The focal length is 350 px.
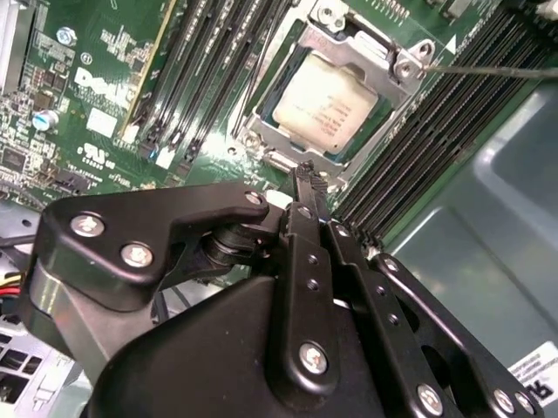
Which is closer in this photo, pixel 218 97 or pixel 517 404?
pixel 517 404

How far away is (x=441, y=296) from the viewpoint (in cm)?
17.5

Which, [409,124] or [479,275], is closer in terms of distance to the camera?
[479,275]

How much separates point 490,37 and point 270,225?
141 millimetres

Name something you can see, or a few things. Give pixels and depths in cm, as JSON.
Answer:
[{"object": "cpu cover", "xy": [396, 63], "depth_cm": 16.4}, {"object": "thin lever rod", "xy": [493, 69], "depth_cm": 12.7}]

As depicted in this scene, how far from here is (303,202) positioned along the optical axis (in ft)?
0.464

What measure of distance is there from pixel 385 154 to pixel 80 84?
162mm

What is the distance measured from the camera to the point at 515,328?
0.136 meters

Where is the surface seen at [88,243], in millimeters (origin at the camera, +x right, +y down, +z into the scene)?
(-37, 7, 67)

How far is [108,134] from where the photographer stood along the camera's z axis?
0.603ft

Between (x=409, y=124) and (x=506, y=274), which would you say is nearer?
(x=506, y=274)

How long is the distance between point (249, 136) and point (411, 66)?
8.5cm

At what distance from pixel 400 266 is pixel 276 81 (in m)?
0.105

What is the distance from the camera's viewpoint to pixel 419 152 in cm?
19.2

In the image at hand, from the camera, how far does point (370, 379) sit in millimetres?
75

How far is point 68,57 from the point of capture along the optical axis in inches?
6.44

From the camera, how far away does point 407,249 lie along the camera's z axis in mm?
214

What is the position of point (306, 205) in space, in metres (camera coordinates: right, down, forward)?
(0.012, 0.000, 0.140)
